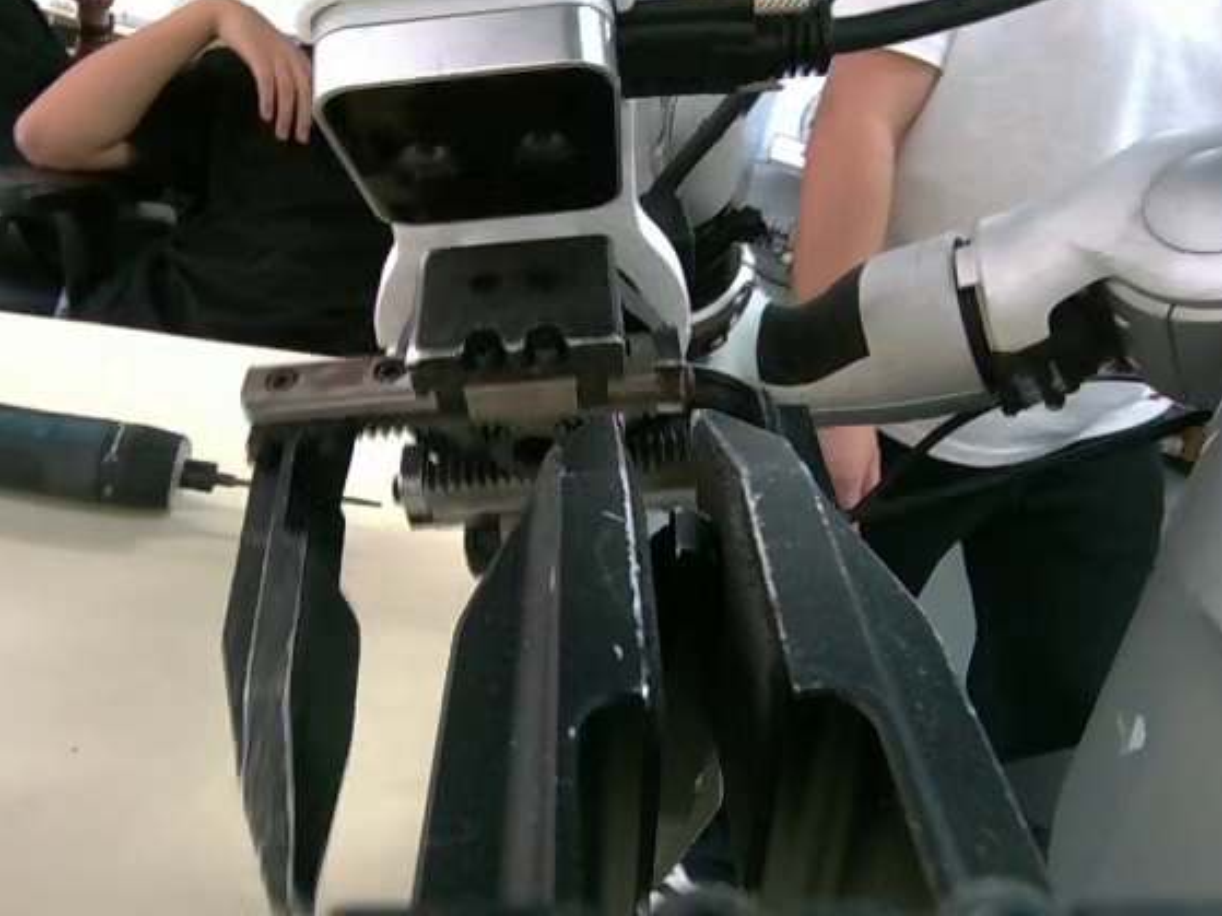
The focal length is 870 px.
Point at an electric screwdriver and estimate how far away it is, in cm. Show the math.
Position in the image: (25, 451)
Endpoints: (60, 497), (72, 415)
Span in pixels = sqrt((72 - 60)**2 + (497 - 415)**2) = 83 px
True span ~ 3.7 cm
Distance from the camera = focal length * true span / span in pixels = 870 * 3.7 / 83 = 38.8 cm
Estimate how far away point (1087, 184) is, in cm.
26.6
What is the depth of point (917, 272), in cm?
29.4
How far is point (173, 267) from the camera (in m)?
1.00
